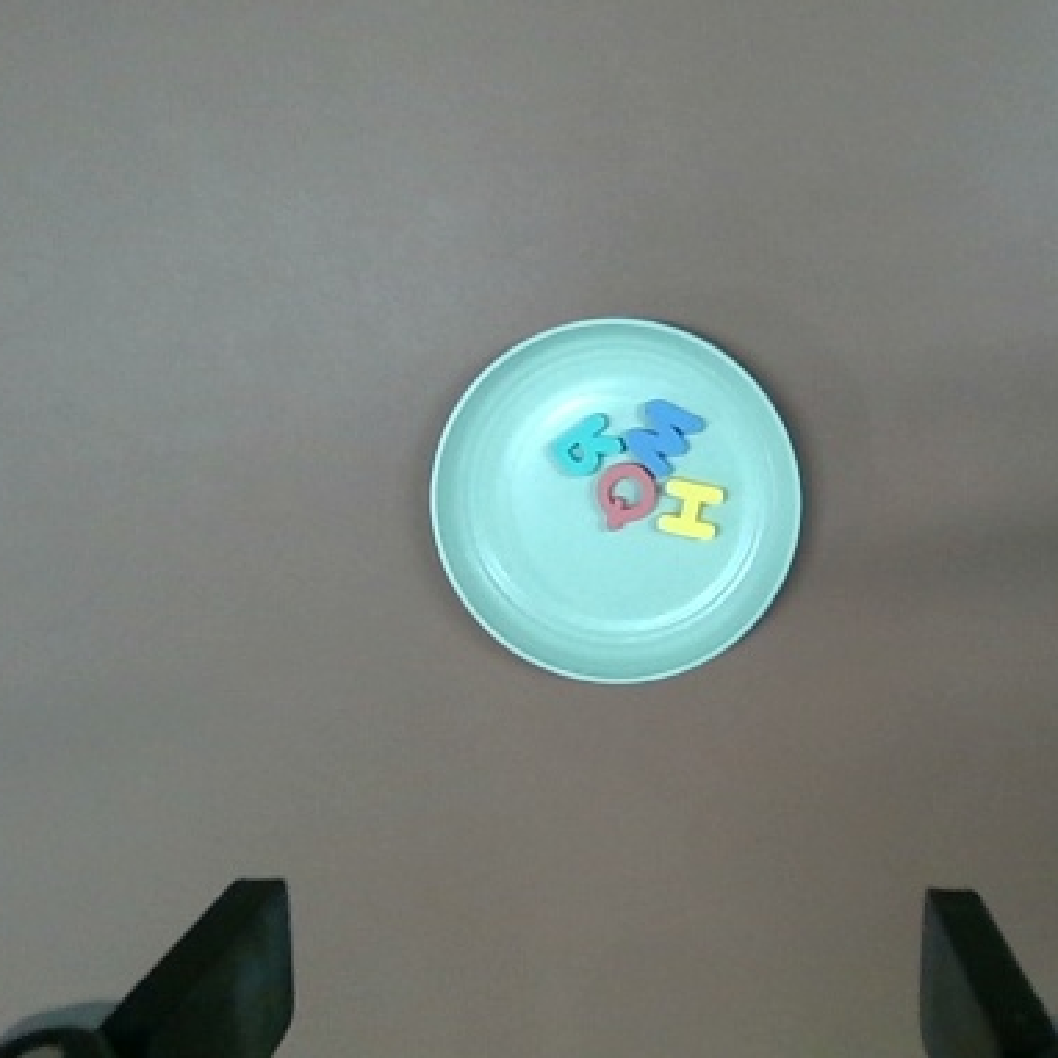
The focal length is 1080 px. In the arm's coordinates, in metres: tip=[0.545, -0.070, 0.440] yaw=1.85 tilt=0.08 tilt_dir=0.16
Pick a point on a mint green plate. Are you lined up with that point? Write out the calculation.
Mint green plate: at (613, 594)
Where the gripper would land: (665, 516)
Offset right in the image ~ -0.031 m
Offset up in the image ~ -0.044 m
Image right, in the arm's axes = (cos(yaw), sin(yaw)) = (cos(1.85), sin(1.85)) = (-0.276, 0.961)
Image up, in the arm's axes = (-sin(yaw), cos(yaw)) = (-0.961, -0.276)
Move = offset right * image right + offset up * image up = -0.031 * (-0.276, 0.961) + (-0.044) * (-0.961, -0.276) = (0.051, -0.018) m
Target = tip + move = (0.545, -0.070) + (0.051, -0.018) = (0.596, -0.088) m
Distance to move = sqrt(0.051**2 + (-0.018)**2) = 0.054 m
Lined up (within 0.02 m)? 0.054 >= 0.02, so no
